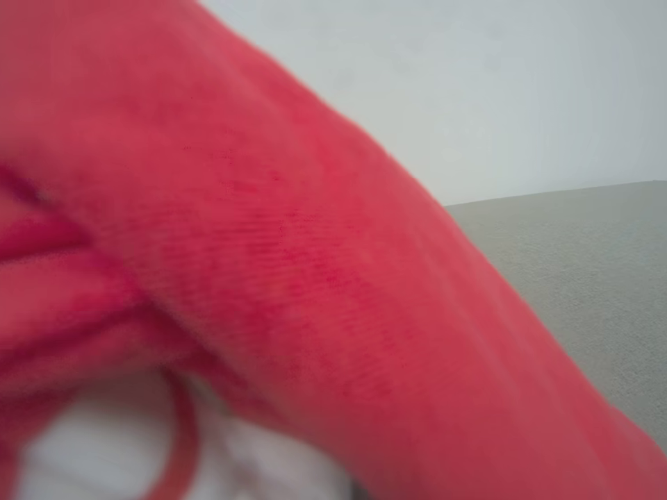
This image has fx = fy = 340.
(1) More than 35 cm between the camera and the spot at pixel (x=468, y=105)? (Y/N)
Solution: Y.
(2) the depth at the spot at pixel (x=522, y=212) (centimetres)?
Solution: 61.1 cm from the camera.
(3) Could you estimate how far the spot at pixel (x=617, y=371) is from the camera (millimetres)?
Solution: It's 262 mm away.
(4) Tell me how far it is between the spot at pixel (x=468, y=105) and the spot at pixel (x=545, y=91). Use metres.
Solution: It's about 0.175 m.
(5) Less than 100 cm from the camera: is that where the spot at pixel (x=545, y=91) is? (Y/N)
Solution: Y.
